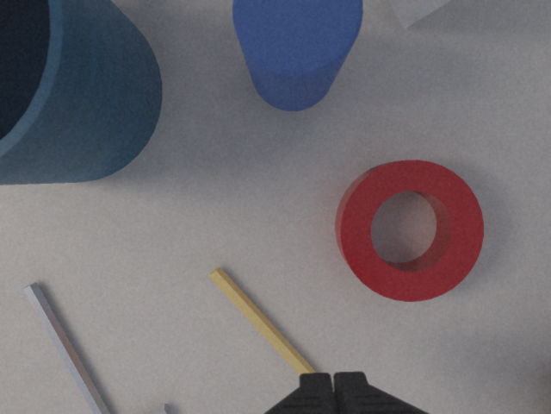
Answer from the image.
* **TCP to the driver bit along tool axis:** 2.0 inches
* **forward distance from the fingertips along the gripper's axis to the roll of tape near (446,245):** 1.7 inches
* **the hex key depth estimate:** 7.7 inches
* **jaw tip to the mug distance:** 4.5 inches
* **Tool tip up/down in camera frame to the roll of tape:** up
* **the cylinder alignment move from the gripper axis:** 0.5 inches left, 4.0 inches up
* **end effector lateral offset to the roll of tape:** 1.9 inches right
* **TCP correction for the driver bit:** 1.0 inches left, 0.1 inches up
